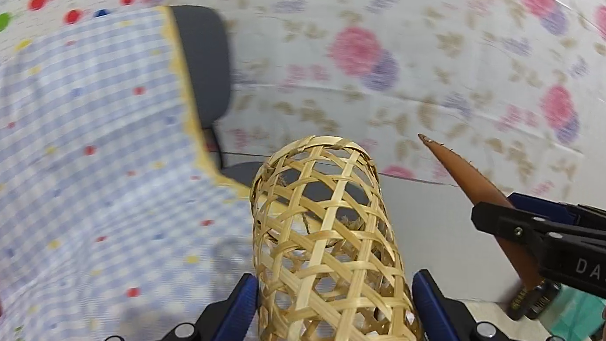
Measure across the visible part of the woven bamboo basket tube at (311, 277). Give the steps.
Physical span: about 6.1 cm
Edge pixels: (260, 293), (398, 252)
Span in pixels = sqrt((398 - 260)^2 + (293 - 252)^2) = 144 px
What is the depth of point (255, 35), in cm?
49.8
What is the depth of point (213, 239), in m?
0.313
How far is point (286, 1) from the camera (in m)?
0.446
